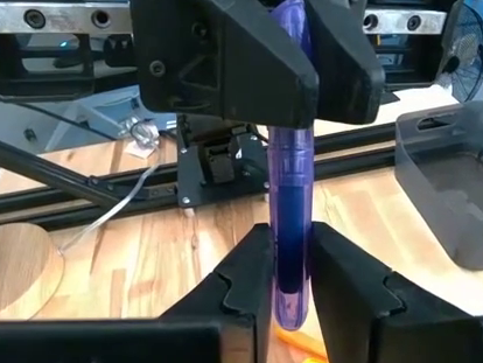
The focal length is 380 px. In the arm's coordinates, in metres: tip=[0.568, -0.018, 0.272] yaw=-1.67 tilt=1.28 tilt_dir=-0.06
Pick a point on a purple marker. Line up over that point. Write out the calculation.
Purple marker: pixel (288, 162)
Spot straight below the gripper: (294, 237)
Error right in the picture ≈ 0.001 m
Error up in the picture ≈ 0.000 m
Picture right, in the arm's axes = (cos(yaw), sin(yaw)) = (cos(-1.67), sin(-1.67)) = (-0.099, -0.995)
Picture up, in the arm's axes = (-sin(yaw), cos(yaw)) = (0.995, -0.099)
Move = error right × picture right + error up × picture up = 0.001 × (-0.099, -0.995) + 0.000 × (0.995, -0.099) = (0.000, -0.001) m
Target = tip + move = (0.568, -0.018) + (0.000, -0.001) = (0.568, -0.019) m
Distance to move = √(0.000² + (-0.001)²) = 0.001 m
Lined up to begin with (within 0.02 m)? 0.001 < 0.02, so yes
